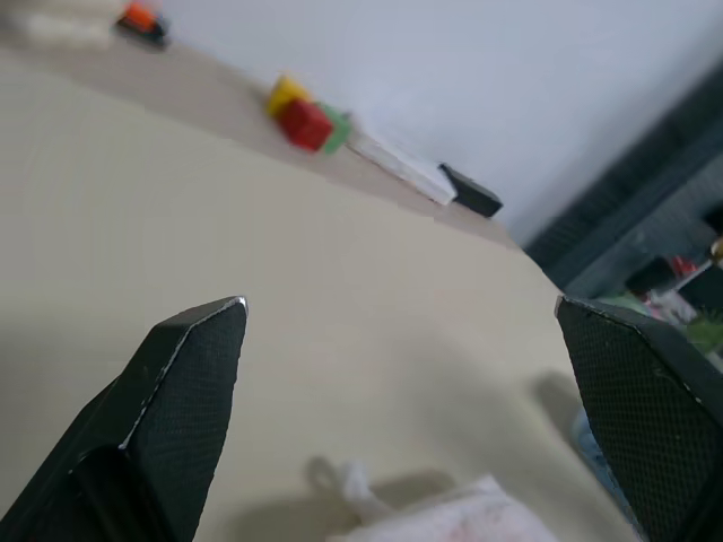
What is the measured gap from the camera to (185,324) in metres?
0.076

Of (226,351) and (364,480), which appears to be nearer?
(226,351)

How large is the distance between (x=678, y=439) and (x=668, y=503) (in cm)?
1.0

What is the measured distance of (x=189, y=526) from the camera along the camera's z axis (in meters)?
0.069

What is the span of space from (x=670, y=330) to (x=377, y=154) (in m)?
0.597

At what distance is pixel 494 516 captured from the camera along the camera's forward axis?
0.637ft

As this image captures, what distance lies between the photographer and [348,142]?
2.081ft

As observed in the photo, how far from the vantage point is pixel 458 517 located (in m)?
0.184

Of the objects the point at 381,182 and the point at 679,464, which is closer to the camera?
the point at 679,464

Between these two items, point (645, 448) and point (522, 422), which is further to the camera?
point (522, 422)

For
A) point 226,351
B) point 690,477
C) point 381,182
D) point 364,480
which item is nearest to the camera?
point 690,477

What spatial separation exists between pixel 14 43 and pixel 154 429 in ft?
1.183

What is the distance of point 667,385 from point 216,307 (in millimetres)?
79

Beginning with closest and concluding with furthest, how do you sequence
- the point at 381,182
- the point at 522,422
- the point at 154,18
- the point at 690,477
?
the point at 690,477 < the point at 522,422 < the point at 154,18 < the point at 381,182

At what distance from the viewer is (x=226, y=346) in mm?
90

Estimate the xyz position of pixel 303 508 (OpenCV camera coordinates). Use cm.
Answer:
(-2.4, 9.6, 18.0)

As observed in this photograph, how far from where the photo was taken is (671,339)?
0.236ft

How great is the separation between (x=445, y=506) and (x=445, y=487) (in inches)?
2.35

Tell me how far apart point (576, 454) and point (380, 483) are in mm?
247

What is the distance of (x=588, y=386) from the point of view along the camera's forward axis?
89 millimetres

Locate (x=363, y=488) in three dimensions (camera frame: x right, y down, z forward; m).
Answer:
(0.000, 0.099, 0.205)

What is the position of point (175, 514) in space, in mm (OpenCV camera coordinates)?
(-28, 36, 65)

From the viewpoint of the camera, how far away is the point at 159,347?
0.071m
